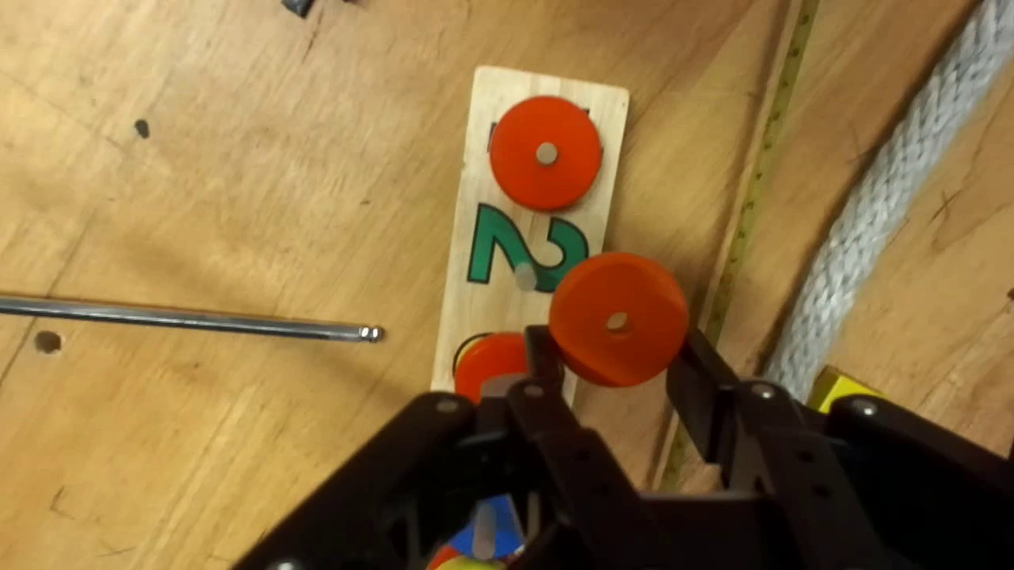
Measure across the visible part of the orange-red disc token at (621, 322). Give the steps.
Physical size ≈ 3.7 cm
Endpoints: (588, 258), (650, 378)
Size in pixels = sqrt((650 - 588)^2 + (378 - 258)^2) = 135 px
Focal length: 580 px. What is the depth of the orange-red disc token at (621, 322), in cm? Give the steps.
Depth = focal length * physical size / size in pixels = 580 * 3.7 / 135 = 15.9 cm
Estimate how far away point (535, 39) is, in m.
0.202
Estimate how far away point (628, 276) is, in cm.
16.0
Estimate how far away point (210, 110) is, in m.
0.204
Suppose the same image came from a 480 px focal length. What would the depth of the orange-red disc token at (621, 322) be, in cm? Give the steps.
Depth = focal length * physical size / size in pixels = 480 * 3.7 / 135 = 13.2 cm
